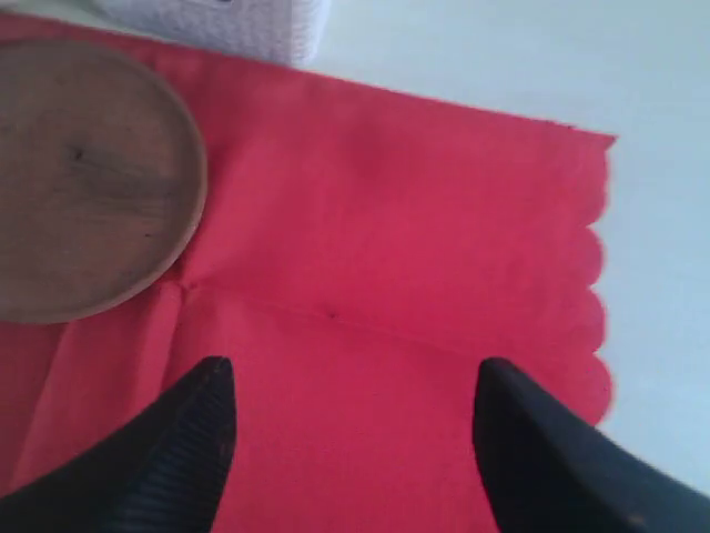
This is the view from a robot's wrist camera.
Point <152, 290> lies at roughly 27.2 cm from the camera.
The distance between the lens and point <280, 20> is 26.8 cm.
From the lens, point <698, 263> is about 31.1 cm away.
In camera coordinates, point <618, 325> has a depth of 29.6 cm.
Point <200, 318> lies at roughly 27.2 cm from the camera.
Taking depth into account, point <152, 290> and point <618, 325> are 24.4 cm apart.
